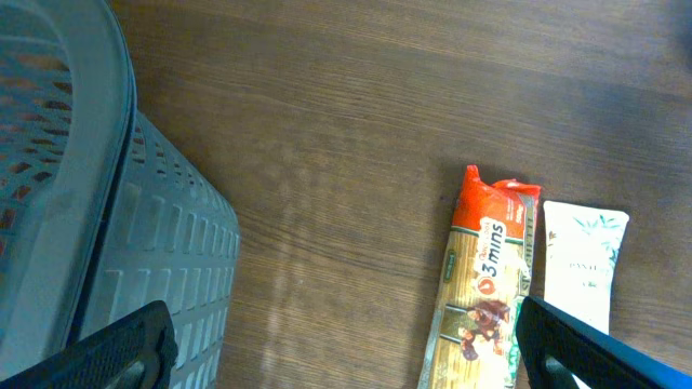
Operator: Figure out the distance from the fingertips to the grey perforated plastic basket at 121,238.
Robot: It measures 0.111 m.
